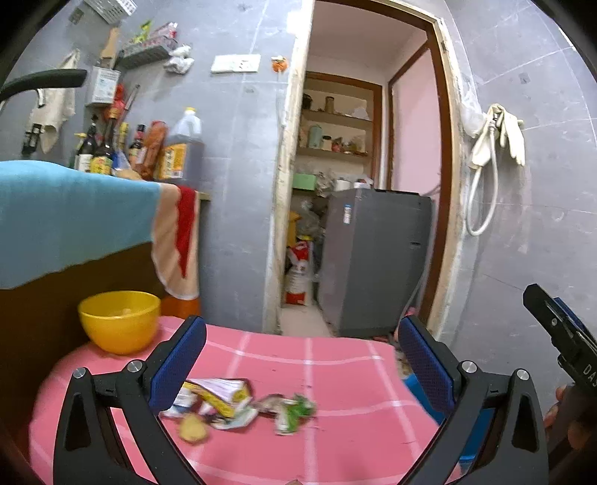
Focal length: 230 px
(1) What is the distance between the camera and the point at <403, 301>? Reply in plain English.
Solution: 1213 mm or so.
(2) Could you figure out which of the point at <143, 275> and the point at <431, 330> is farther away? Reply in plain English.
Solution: The point at <431, 330> lies farther out.
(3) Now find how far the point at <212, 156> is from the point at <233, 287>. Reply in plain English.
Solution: Close to 440 mm.
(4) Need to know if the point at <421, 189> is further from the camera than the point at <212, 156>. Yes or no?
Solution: yes
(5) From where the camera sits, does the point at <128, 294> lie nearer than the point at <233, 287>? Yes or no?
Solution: yes
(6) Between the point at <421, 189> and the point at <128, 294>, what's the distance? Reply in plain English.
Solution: Looks like 1545 mm.
